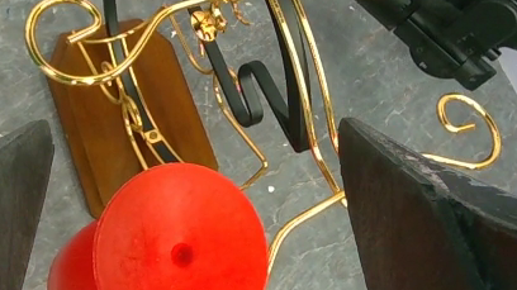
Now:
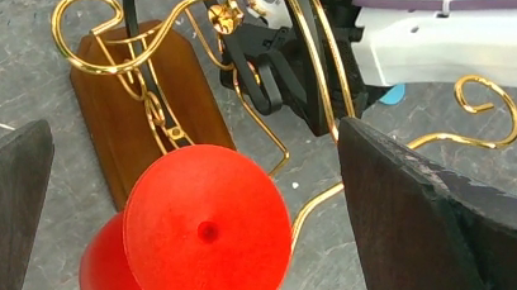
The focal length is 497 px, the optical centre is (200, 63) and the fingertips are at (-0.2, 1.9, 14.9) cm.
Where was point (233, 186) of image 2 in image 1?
[210, 207]
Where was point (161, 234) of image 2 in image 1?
[133, 257]
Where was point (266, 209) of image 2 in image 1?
[243, 232]
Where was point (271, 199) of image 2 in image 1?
[249, 221]
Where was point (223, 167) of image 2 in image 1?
[200, 187]
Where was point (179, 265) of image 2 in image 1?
out of view
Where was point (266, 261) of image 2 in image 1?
[242, 287]
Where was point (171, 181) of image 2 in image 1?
[146, 201]
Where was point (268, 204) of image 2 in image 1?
[245, 227]
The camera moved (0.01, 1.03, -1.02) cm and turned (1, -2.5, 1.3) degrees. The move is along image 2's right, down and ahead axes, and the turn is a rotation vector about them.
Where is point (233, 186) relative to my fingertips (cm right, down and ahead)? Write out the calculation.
In image 1: (210, 207)
Lens distortion: small
With the camera's turn undone = (210, 207) rotated by (-1, 2.5, -1.3) degrees = (235, 216)
Parallax in y = 216 - 186 = 30 px
Pixels from centre = 216 - 63 = 153 px
Depth = (focal length * move down - pixels from centre * move ahead) / parallax = (497 * 1.03 - 153 * (-1.02)) / 30 = (511.91 - (-156.06)) / 30 = 667.97 / 30 = 22.3 cm
Right of the camera = (x - centre x) * depth / focal length = (233 - 200) * 22.3 / 497 = 1.5 cm
Down from the camera = (y - centre y) * depth / focal length = (186 - 63) * 22.3 / 497 = 5.5 cm
From the fingertips = (right, down, depth) - fingertips = (1.5, 5.5, 22.3) - (-0.2, 1.9, 14.9) = (1.7, 3.6, 7.4) cm
Is that point where the fingertips would close? no
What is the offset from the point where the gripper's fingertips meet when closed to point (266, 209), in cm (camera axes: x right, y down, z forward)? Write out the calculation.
In image 1: (243, 232)
Lens distortion: small
With the camera's turn undone = (243, 232) rotated by (-1, 2.5, -1.3) degrees = (269, 241)
Parallax in y = 241 - 209 = 32 px
Pixels from centre = 241 - 63 = 178 px
Depth = (focal length * move down - pixels from centre * move ahead) / parallax = (497 * 1.03 - 178 * (-1.02)) / 32 = (511.91 - (-181.56)) / 32 = 693.47 / 32 = 21.7 cm
Right of the camera = (x - centre x) * depth / focal length = (266 - 200) * 21.7 / 497 = 2.9 cm
Down from the camera = (y - centre y) * depth / focal length = (209 - 63) * 21.7 / 497 = 6.4 cm
From the fingertips = (right, down, depth) - fingertips = (2.9, 6.4, 21.7) - (-0.2, 1.9, 14.9) = (3.1, 4.5, 6.8) cm
Is that point where the fingertips would close? no
